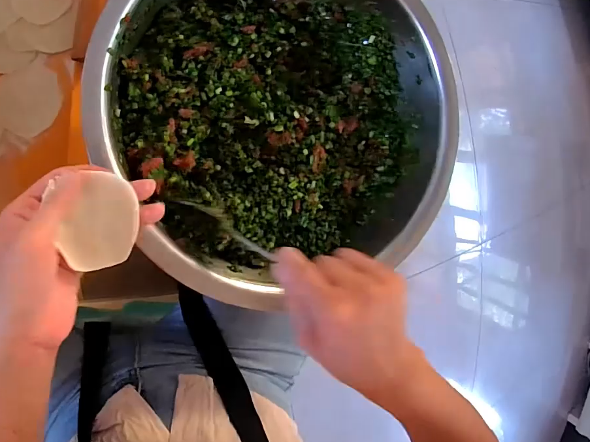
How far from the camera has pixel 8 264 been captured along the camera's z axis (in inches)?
6.86

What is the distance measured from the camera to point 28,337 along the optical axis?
0.601 ft

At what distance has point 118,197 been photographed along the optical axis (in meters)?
0.222

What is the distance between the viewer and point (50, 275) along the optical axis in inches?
7.55

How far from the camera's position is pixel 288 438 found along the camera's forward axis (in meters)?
0.384

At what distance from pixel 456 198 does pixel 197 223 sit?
249.61 inches

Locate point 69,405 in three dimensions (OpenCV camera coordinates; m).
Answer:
(-0.237, 0.212, 0.359)

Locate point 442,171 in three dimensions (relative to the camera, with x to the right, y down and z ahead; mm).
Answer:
(149, -46, 378)

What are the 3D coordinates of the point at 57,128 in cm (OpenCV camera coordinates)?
(-22.6, -9.2, 33.1)

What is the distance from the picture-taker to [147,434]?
30.7cm

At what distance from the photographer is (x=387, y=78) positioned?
0.398 m

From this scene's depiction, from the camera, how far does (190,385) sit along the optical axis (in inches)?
14.36

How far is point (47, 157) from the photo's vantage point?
0.328 meters
